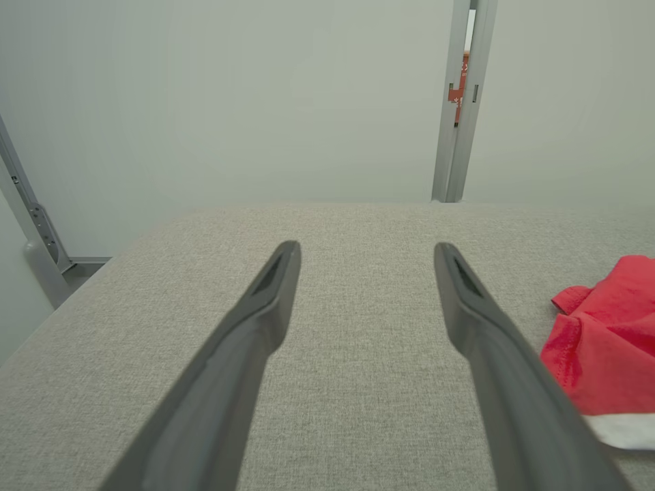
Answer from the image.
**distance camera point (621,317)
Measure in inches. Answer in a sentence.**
The z-distance from the camera to point (621,317) is 8.1 inches.

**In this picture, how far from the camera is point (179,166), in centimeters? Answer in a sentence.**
The distance from the camera to point (179,166) is 78.5 centimeters.

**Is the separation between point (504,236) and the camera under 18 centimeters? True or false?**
false

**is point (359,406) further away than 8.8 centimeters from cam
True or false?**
true

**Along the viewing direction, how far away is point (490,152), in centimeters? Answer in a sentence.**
Point (490,152) sits 71.5 centimeters from the camera.

